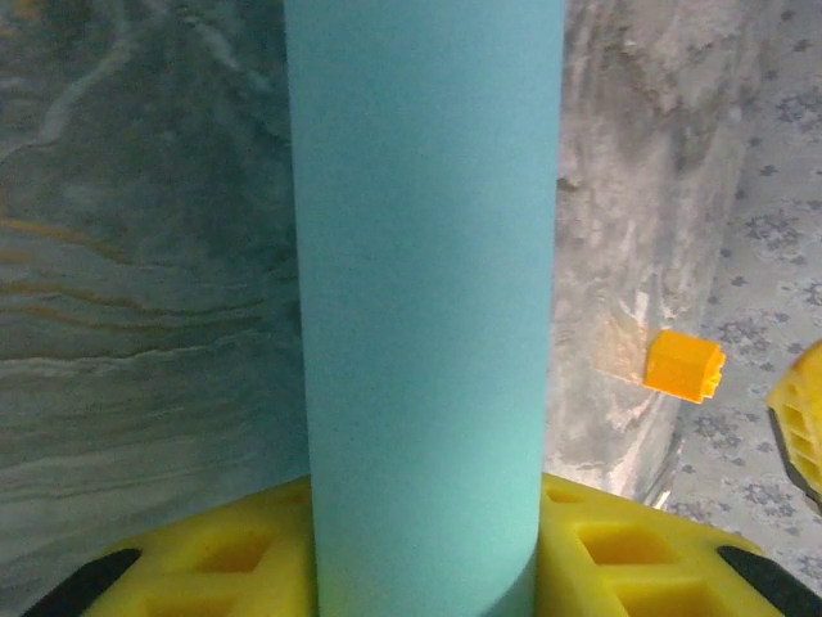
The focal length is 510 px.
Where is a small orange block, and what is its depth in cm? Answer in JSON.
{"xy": [683, 369], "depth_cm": 33.7}
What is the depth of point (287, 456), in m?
0.114
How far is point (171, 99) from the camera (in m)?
0.077
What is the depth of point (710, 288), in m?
0.488
